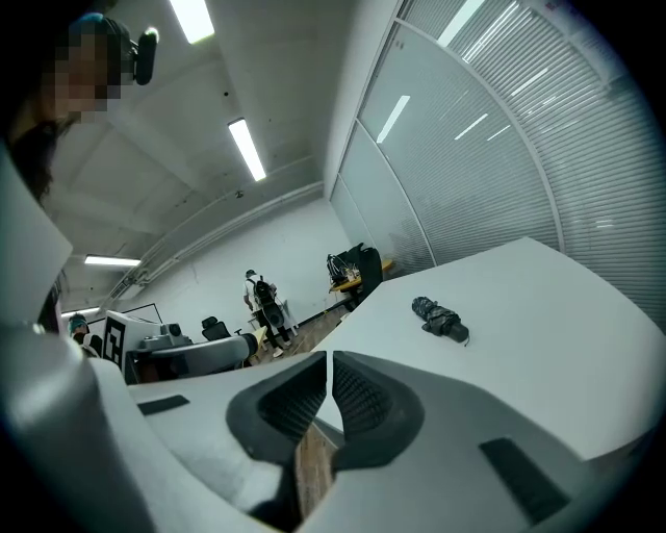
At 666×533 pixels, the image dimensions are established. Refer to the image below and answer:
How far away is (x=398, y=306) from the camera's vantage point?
0.680 m

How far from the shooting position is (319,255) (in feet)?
11.629

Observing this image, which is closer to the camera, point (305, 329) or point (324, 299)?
point (305, 329)

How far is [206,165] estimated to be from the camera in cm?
213.4

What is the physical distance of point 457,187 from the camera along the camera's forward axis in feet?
2.830

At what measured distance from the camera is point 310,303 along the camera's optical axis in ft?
11.453

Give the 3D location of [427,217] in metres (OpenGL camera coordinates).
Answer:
(0.848, 0.475, -1.257)

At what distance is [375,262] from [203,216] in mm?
3991

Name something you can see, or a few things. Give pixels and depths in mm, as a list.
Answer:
- umbrella (439,316): 371 mm

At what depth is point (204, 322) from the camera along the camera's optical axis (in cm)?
246.7

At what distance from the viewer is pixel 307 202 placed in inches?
141.27

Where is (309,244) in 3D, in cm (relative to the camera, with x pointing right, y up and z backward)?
(-53.3, 58.4, -352.9)

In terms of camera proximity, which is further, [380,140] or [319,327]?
[319,327]

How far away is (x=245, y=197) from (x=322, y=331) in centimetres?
336.3

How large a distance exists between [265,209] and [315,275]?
1788mm

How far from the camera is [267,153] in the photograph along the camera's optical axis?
8.575 feet

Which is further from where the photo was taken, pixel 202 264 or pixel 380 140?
pixel 202 264

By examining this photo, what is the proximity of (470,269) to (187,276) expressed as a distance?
4855 millimetres
